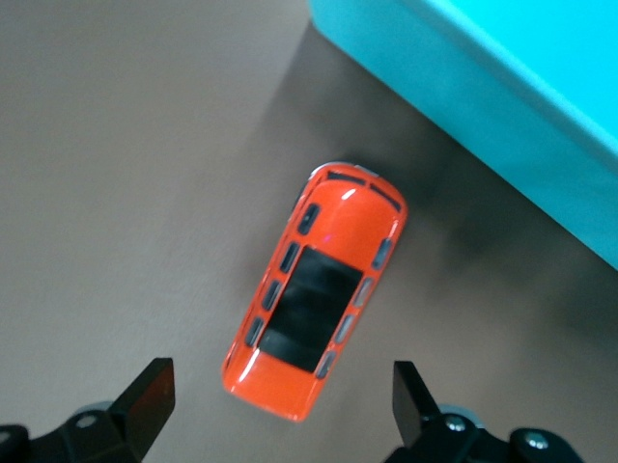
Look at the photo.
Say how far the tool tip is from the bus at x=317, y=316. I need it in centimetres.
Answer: Approximately 2.7 centimetres.
